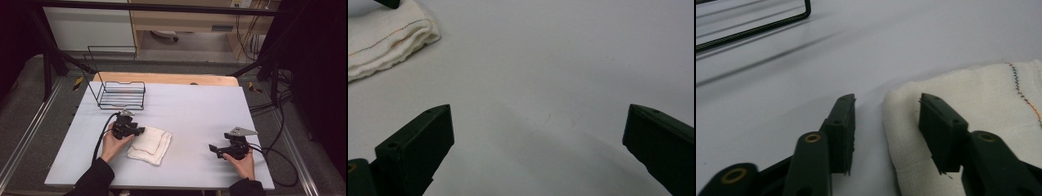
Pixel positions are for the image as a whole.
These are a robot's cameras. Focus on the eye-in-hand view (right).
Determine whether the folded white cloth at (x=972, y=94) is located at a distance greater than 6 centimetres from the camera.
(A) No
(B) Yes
(B)
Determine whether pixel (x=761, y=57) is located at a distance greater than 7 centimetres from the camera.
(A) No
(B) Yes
(B)
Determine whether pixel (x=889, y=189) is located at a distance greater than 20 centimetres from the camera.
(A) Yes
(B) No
(B)
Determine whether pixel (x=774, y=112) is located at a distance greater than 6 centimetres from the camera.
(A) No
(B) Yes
(B)
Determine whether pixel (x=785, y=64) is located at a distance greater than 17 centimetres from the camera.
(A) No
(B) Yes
(A)
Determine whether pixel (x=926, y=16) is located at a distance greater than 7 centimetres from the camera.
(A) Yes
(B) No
(A)
